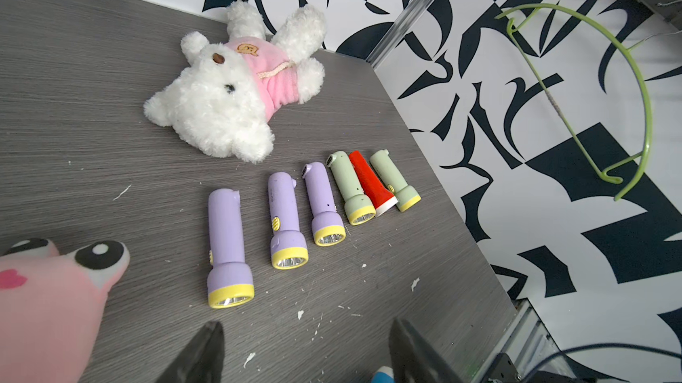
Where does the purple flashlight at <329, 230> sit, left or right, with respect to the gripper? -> Right.
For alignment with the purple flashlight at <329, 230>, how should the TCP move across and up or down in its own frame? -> Right by 3.6 cm; down by 13.1 cm.
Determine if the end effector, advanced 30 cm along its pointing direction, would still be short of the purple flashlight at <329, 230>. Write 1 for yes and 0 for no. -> 0
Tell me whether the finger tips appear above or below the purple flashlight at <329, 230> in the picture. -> Below.
